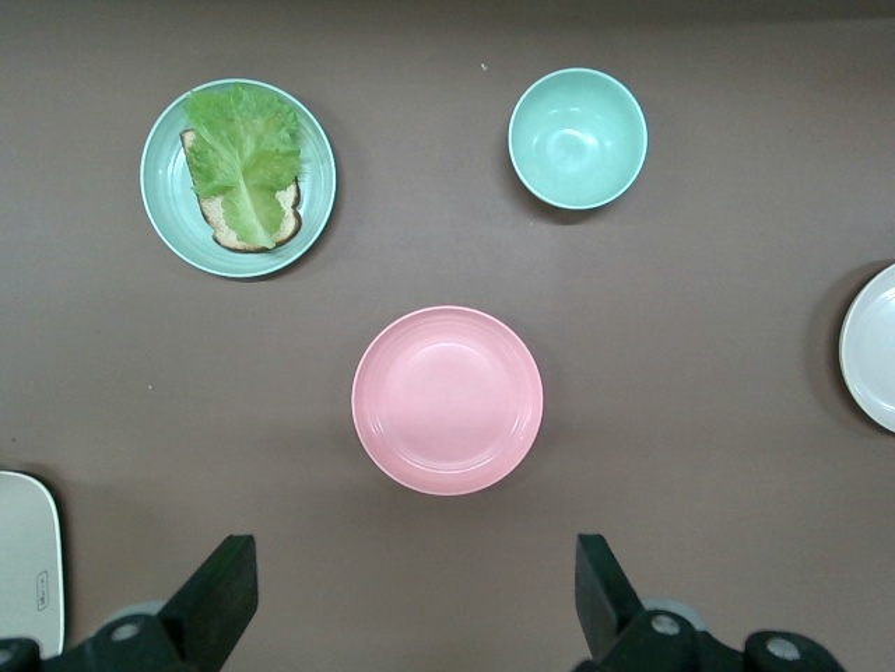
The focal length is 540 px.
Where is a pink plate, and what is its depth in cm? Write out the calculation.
Pixel: (445, 395)
Opposite edges: (353, 401), (541, 401)
Apparent size = 541 - 353 = 188 px
Real size ≈ 19.5 cm
Depth = focal length × real size / apparent size = 540 × 19.5 / 188 = 56.0 cm
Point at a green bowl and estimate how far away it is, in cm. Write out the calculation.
Pixel: (576, 122)
Opposite edges: (578, 67), (578, 209)
Apparent size = 209 - 67 = 142 px
Real size ≈ 13.7 cm
Depth = focal length × real size / apparent size = 540 × 13.7 / 142 = 52.1 cm
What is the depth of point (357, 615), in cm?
59.5
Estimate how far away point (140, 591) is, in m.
0.59
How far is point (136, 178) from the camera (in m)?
0.57
